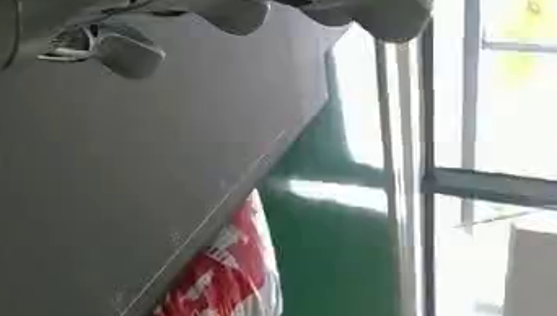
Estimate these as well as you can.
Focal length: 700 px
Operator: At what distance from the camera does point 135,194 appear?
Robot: 256mm
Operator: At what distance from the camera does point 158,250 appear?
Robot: 273mm
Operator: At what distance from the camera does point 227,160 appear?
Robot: 327mm
